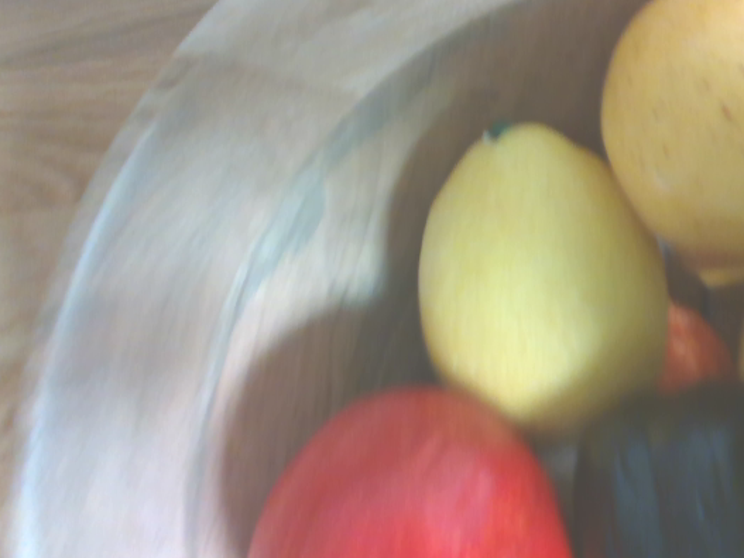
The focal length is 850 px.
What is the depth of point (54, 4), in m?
0.310
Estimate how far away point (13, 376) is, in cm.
30.9
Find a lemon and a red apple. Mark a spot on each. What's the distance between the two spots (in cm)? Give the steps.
Lemon: pixel (541, 274), depth: about 20.6 cm
Red apple: pixel (412, 513), depth: about 18.3 cm
Offset in the image plane: about 5.9 cm
Depth offset = 20.6 - 18.3 = 2.3 cm
Straight-line distance = sqrt(offset in the image plane^2 + depth offset^2) = sqrt(5.9^2 + 2.3^2) = 6.3 cm
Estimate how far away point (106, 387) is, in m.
0.203
